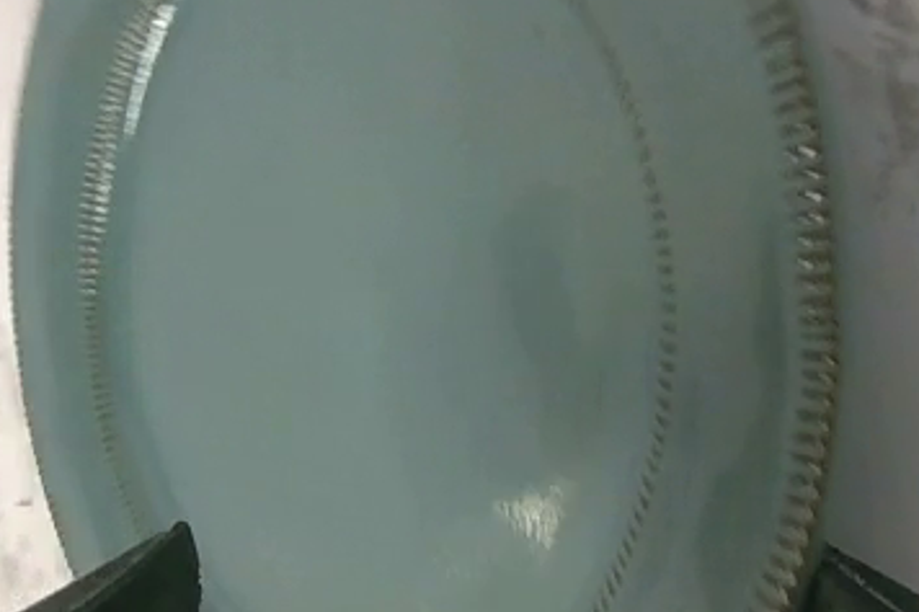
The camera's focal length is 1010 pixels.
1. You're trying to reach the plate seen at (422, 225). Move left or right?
left
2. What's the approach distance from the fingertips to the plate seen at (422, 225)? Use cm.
7.1 centimetres
